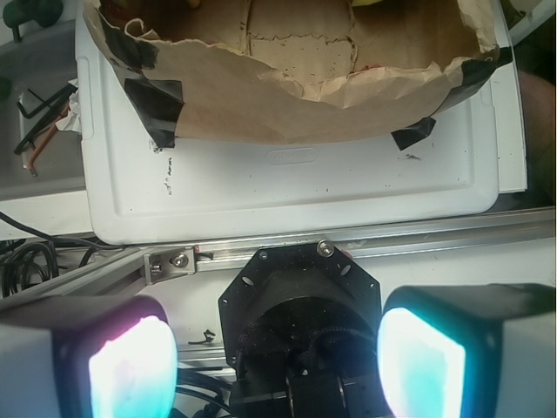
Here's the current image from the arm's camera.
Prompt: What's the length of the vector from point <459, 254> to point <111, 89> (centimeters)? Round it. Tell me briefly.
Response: Approximately 42 cm.

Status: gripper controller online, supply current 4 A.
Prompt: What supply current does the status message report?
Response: 4 A.

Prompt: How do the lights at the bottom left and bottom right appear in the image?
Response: Very bright and overexposed.

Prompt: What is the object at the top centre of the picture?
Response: It is a brown paper bag with torn edges.

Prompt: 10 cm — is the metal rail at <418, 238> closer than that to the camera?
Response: no

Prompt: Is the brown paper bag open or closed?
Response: The brown paper bag is open.

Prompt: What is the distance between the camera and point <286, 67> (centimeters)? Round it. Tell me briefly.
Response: About 28 cm from the camera.

